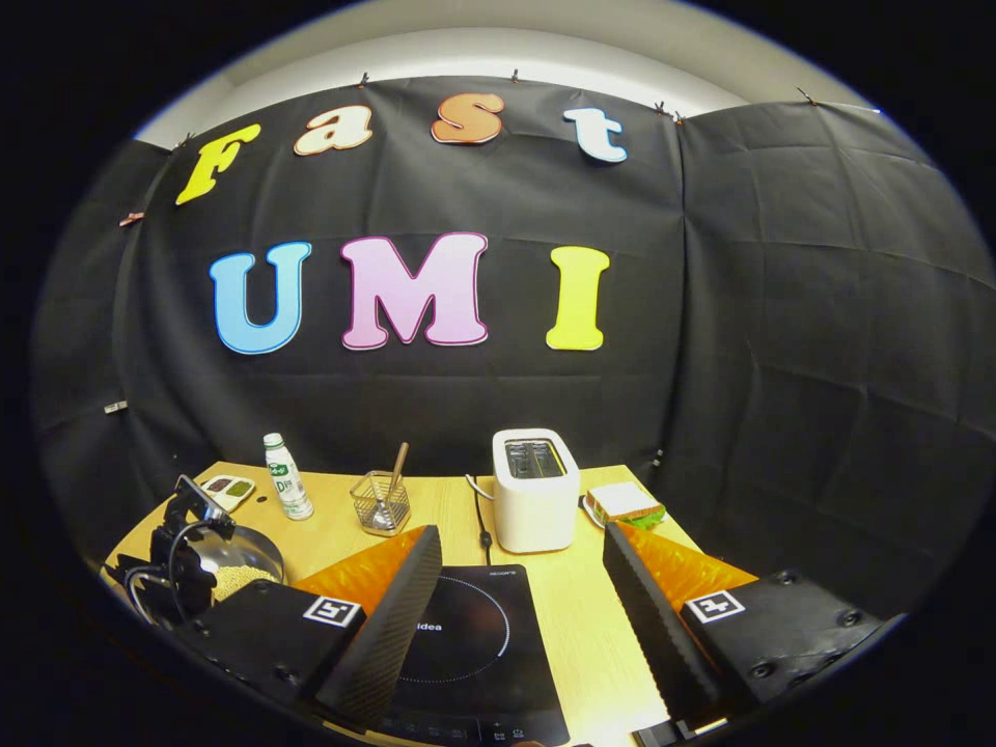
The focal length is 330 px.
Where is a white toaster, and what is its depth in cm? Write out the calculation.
Pixel: (534, 496)
Opposite edges: (495, 490), (579, 490)
Apparent size = 579 − 495 = 84 px
Actual size ≈ 12.1 cm
Distance from the camera = focal length × actual size / apparent size = 330 × 12.1 / 84 = 47.5 cm
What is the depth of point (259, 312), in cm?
69.0
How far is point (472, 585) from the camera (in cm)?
36.4
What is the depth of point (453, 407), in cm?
88.1
